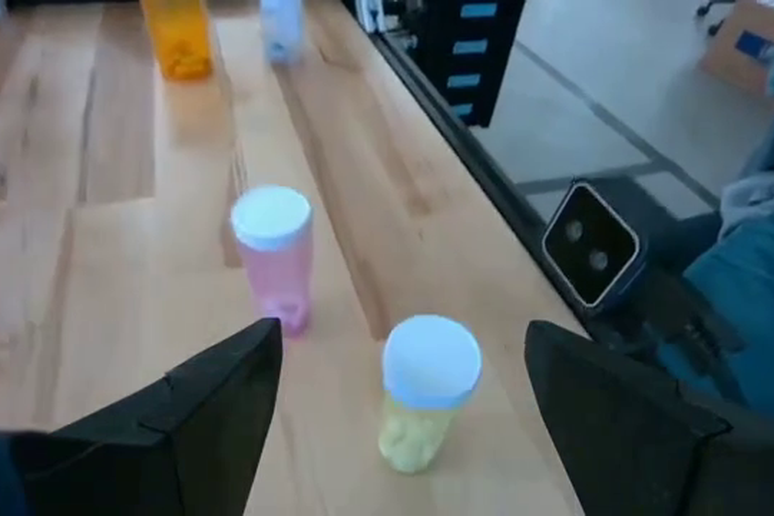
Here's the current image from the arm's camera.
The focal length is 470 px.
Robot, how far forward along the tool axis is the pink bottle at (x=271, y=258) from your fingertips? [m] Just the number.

0.053

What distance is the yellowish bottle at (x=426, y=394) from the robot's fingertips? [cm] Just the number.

1.8

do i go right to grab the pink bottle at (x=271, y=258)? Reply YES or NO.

NO

